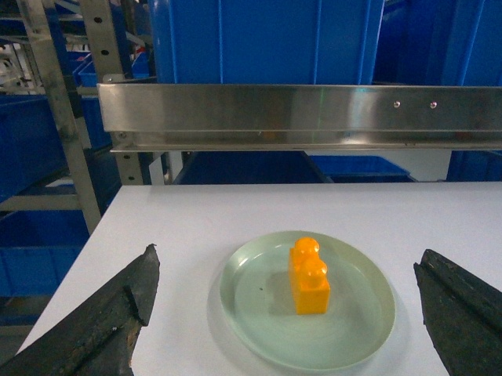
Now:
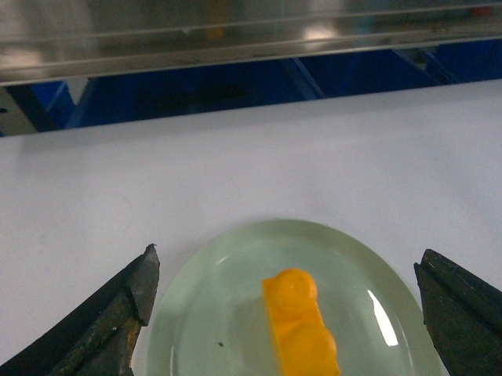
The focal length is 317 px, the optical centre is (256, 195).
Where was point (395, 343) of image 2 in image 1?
[371, 301]
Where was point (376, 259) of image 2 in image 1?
[362, 257]
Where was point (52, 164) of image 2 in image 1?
[166, 200]
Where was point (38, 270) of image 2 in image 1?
[156, 246]
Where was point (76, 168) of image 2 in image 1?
[180, 203]
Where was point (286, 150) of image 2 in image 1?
[312, 207]
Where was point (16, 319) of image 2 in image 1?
hidden
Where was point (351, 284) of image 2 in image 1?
[346, 272]
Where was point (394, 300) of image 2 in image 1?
[372, 279]
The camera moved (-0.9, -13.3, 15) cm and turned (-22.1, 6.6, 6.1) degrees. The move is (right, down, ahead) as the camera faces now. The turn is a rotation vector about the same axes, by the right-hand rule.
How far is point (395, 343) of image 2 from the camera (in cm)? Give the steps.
In image 1: (371, 301)
Lens distortion: small
Without the rotation = (371, 301) rotated by (22.1, -6.6, -6.1) degrees = (330, 164)
Shift in y = 164 - 343 = -179 px
Pixels from centre = 164 - 195 = -31 px
Depth = (focal length * move down - pixels from centre * move ahead) / shift = (317 * (-13.3) - (-31) * 15) / (-179) = (-4216.1 - (-465)) / (-179) = -3751.1 / (-179) = 21.0 cm
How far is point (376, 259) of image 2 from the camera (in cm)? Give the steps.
In image 1: (362, 257)
Lens distortion: small
Without the rotation = (362, 257) rotated by (22.1, -6.6, -6.1) degrees = (322, 124)
Shift in y = 124 - 259 = -135 px
Pixels from centre = 124 - 195 = -71 px
Depth = (focal length * move down - pixels from centre * move ahead) / shift = (317 * (-13.3) - (-71) * 15) / (-135) = (-4216.1 - (-1065)) / (-135) = -3151.1 / (-135) = 23.3 cm
